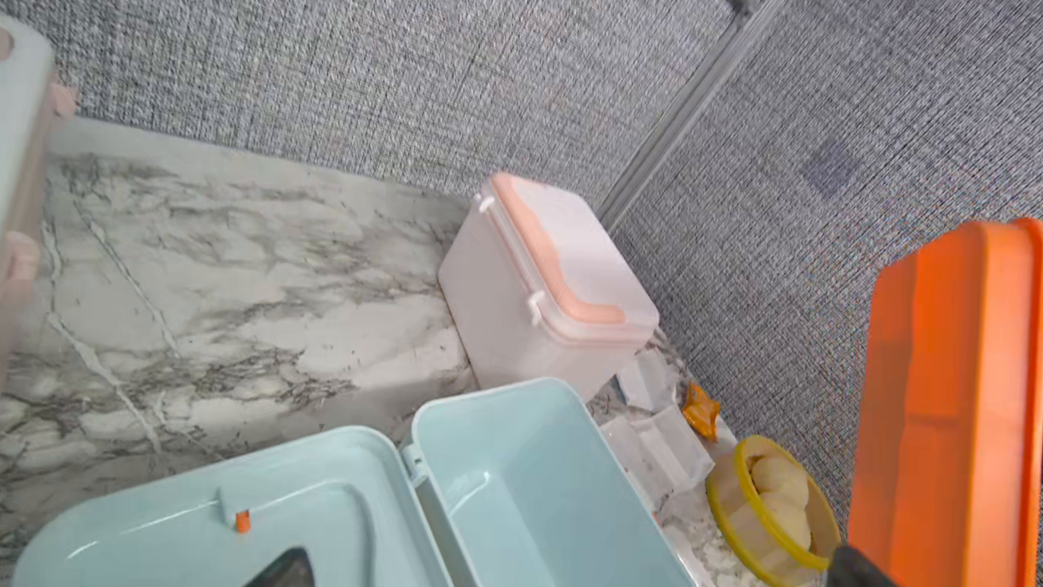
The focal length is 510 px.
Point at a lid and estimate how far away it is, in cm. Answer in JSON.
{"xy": [585, 275], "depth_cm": 49.7}
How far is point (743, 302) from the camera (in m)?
0.87
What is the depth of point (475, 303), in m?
0.54
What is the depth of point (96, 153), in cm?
45.4
